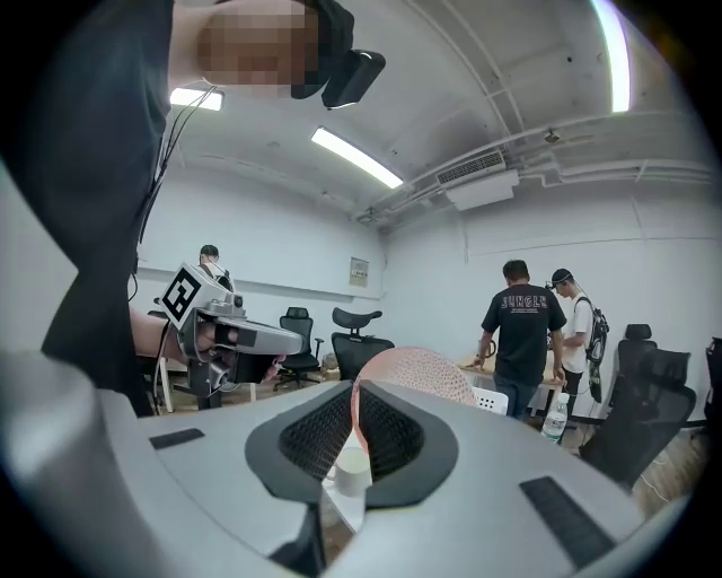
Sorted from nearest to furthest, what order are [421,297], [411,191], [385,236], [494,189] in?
1. [494,189]
2. [411,191]
3. [421,297]
4. [385,236]

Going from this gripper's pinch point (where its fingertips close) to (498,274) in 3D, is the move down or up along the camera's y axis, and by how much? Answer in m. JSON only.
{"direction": "up", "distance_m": 0.368}

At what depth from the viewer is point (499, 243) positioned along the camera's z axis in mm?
2037

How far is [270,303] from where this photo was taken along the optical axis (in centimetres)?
254.4

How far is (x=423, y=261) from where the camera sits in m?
3.074

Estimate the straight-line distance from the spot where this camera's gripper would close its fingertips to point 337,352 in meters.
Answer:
1.338

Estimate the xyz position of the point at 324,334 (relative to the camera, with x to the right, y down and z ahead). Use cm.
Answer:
(-62.0, 69.9, 309.0)

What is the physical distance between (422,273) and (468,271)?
0.857 metres

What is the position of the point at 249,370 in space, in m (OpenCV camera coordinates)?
(-0.146, 0.100, 0.199)

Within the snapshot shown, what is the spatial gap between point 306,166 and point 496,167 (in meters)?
2.640

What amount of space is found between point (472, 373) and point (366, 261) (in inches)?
111.97

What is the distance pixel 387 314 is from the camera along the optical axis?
3.651 meters

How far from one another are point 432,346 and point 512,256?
73.60 inches

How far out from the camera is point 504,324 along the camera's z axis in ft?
3.021

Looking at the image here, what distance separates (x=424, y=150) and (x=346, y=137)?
109.8 cm

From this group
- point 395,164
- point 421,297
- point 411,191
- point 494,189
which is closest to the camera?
point 494,189

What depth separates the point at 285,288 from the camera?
8.839 feet

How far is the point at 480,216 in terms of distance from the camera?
89.01 inches

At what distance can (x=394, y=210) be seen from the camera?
2.946 meters

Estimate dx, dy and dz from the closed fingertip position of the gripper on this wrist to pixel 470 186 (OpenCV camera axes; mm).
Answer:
(1482, -1490, 1666)

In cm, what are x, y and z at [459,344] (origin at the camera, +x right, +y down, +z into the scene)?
(158.1, 74.6, 238.7)

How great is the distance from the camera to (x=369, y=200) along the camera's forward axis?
9.703ft

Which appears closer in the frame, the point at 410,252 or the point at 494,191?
the point at 494,191

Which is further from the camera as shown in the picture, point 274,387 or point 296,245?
point 296,245

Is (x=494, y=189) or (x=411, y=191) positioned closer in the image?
(x=494, y=189)

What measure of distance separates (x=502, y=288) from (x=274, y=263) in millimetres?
3405

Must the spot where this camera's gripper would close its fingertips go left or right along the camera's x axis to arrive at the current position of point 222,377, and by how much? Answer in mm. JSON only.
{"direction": "left", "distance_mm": 160}
